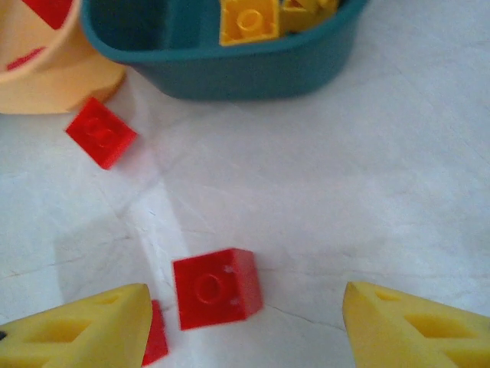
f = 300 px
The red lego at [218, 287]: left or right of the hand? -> Hmm, left.
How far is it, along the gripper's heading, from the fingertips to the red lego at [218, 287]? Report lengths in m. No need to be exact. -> About 0.04 m along the axis.
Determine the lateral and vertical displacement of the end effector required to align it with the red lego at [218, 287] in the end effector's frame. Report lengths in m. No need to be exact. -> The gripper should go 0.01 m to the left and 0.03 m down.
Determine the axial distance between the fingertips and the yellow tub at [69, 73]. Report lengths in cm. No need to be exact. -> Around 13 cm to go.
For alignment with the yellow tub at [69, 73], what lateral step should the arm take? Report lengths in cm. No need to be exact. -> 11 cm to the left, more or less.
